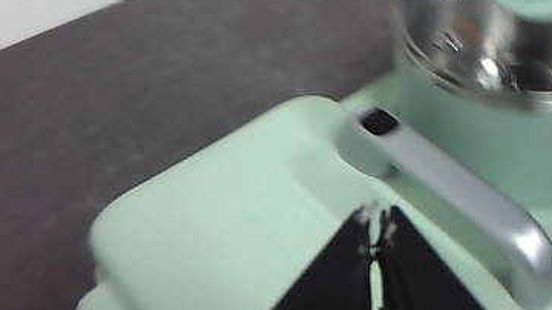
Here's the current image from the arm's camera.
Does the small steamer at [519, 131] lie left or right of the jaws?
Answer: right
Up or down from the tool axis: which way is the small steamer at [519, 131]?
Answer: down
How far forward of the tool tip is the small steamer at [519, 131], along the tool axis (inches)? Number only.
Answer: 9.1
